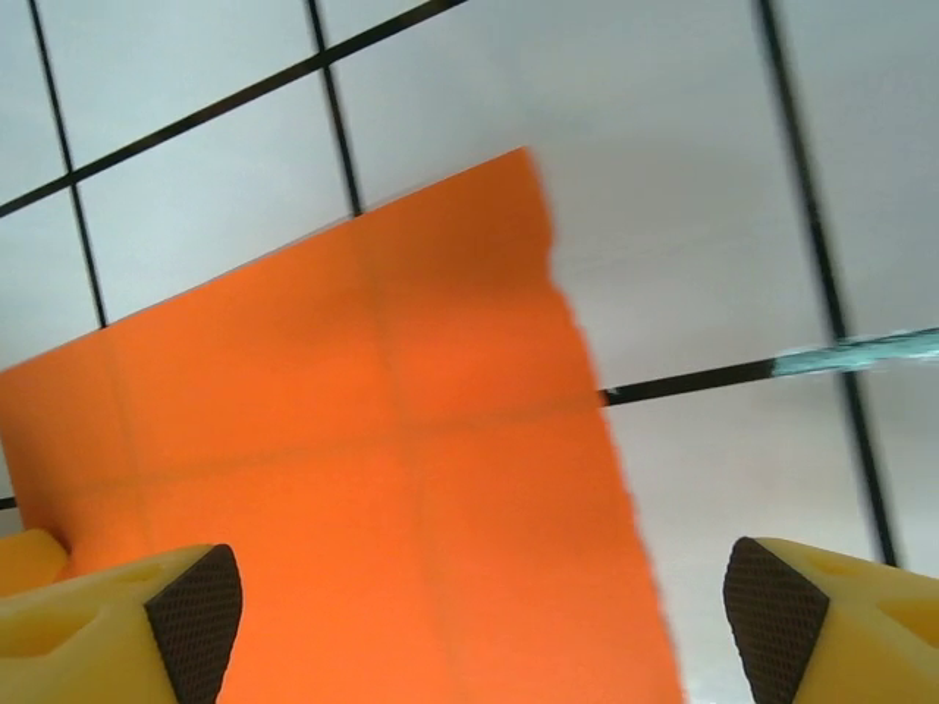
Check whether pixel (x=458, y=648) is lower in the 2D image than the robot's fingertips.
Yes.
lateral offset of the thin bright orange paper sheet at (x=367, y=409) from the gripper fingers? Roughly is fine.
About 3 cm left.
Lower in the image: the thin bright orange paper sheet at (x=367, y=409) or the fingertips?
The fingertips are lower in the image.
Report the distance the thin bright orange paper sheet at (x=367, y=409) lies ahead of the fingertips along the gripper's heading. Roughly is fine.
6 cm more.
